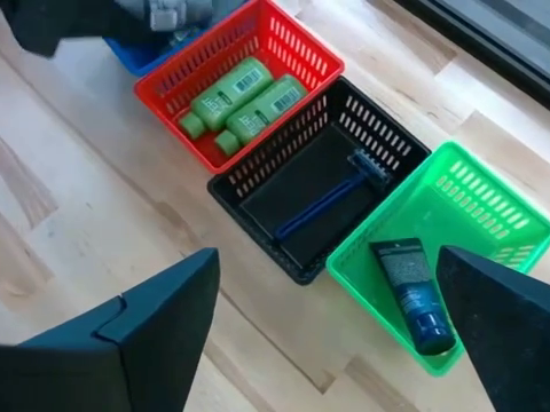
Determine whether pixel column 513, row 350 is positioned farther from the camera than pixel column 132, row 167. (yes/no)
No.
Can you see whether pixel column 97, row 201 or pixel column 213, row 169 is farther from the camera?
Pixel column 97, row 201.
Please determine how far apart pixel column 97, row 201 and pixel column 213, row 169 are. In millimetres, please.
131 mm.
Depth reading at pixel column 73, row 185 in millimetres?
361 mm.
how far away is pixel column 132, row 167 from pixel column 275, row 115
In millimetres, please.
145 mm.
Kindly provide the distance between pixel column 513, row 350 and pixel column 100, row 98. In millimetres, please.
411 mm.
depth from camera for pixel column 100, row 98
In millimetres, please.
388 mm.
